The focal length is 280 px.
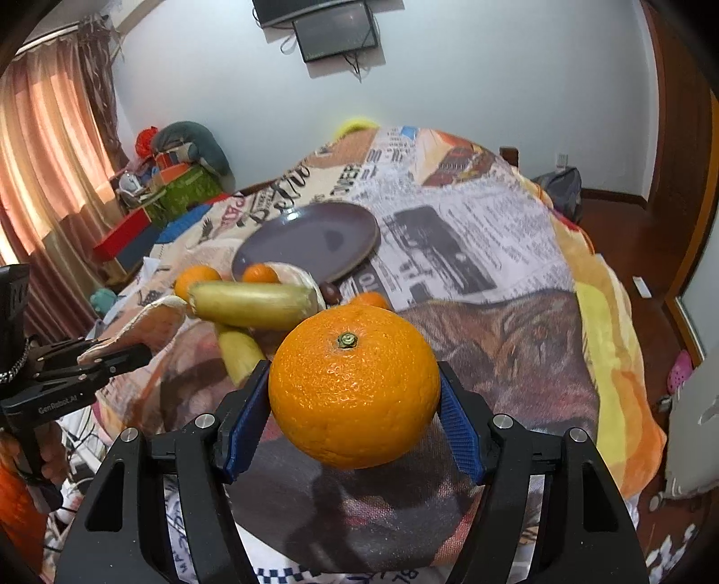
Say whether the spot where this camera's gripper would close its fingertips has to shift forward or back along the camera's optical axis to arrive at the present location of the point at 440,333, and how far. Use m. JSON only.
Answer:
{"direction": "forward", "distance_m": 0.084}

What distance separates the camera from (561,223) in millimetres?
332

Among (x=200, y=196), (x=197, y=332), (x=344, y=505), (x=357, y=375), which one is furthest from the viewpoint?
(x=200, y=196)

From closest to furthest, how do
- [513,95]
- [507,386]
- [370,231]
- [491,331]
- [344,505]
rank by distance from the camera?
1. [344,505]
2. [507,386]
3. [491,331]
4. [370,231]
5. [513,95]

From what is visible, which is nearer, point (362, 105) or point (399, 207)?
point (399, 207)

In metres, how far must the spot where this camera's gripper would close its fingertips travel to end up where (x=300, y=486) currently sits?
0.087

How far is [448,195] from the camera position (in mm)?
381

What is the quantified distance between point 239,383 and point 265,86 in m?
1.682

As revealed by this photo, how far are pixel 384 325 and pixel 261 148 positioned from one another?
1777 millimetres

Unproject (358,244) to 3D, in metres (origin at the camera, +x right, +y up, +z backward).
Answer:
(0.009, 0.063, -0.324)

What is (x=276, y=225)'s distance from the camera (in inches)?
15.61

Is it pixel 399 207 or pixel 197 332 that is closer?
pixel 197 332

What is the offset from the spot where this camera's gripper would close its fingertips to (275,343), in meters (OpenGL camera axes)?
(-0.069, -0.004, -0.111)

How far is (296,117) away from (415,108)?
67.3cm

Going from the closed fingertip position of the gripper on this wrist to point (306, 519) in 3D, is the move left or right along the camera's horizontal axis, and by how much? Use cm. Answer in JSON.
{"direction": "left", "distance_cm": 2.8}

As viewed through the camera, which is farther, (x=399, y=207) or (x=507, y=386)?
(x=399, y=207)

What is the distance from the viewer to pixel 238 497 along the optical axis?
140 mm

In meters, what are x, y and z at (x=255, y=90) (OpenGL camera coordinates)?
(-0.560, 1.213, -1.215)

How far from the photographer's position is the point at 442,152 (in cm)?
55.3

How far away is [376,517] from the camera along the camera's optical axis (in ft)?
0.399

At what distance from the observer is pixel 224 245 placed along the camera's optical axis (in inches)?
15.94

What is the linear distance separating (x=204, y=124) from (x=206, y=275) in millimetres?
1737

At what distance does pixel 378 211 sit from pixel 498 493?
0.367 meters

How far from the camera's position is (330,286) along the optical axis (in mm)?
267

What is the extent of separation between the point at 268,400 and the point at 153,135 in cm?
222.7

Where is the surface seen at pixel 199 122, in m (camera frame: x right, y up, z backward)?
(-0.998, 1.158, -1.362)

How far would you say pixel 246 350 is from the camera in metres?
0.203
